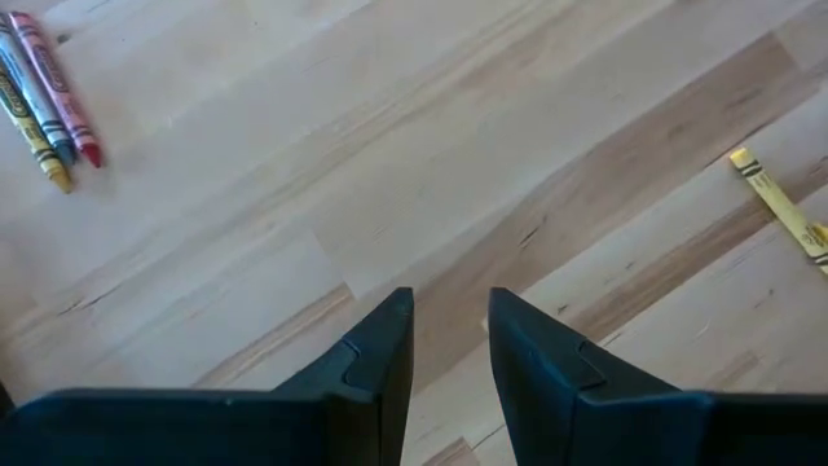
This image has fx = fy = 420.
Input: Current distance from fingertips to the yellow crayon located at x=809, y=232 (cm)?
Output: ~23.2 centimeters
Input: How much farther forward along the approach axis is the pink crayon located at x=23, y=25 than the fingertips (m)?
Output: ~0.147 meters
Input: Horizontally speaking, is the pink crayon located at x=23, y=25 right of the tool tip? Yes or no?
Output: no
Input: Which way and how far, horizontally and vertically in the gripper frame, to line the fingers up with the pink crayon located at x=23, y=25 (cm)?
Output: left by 21.8 centimeters; up by 8.5 centimeters
